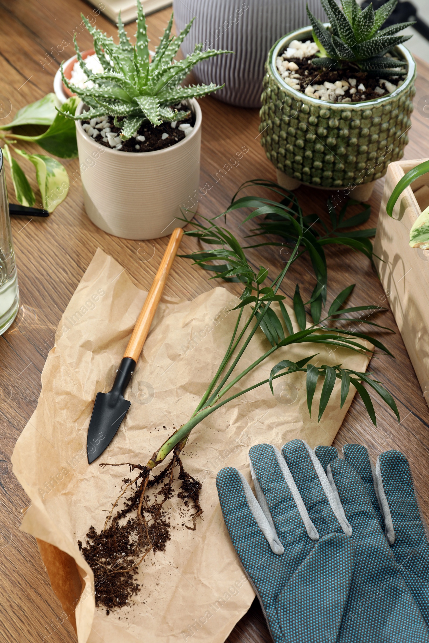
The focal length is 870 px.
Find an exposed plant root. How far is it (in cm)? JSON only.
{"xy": [136, 529], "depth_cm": 63.3}
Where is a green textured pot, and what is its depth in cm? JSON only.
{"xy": [332, 131], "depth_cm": 72.8}
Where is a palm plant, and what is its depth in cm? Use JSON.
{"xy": [273, 320], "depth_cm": 72.3}
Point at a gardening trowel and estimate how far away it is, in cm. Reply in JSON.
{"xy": [115, 399], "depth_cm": 68.3}
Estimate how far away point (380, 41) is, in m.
0.719
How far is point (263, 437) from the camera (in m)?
0.674
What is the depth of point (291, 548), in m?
0.618
